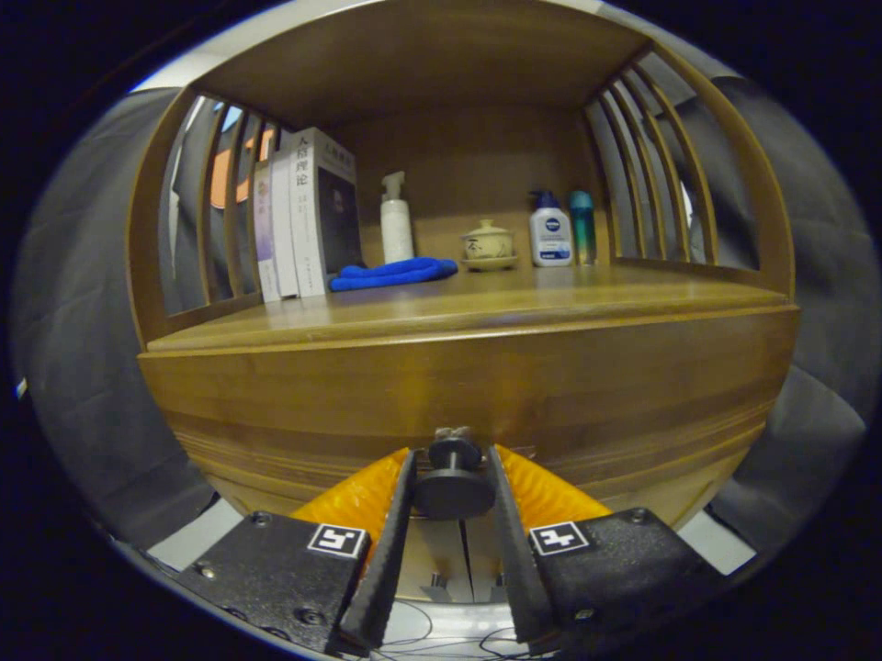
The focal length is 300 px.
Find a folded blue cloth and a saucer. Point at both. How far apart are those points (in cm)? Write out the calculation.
Folded blue cloth: pixel (393, 273), depth: about 33.9 cm
Saucer: pixel (490, 263), depth: about 38.9 cm
Offset in the image plane: about 12.3 cm
Depth offset = 38.9 - 33.9 = 5.0 cm
Total distance = sqrt(offset in the image plane^2 + depth offset^2) = sqrt(12.3^2 + 5.0^2) = 13.3 cm
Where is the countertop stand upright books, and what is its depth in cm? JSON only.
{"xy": [306, 216], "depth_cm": 30.1}
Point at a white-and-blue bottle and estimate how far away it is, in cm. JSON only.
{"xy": [551, 231], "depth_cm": 40.3}
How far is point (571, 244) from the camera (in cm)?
43.8
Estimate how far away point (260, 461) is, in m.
0.16
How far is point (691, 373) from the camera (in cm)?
12.5
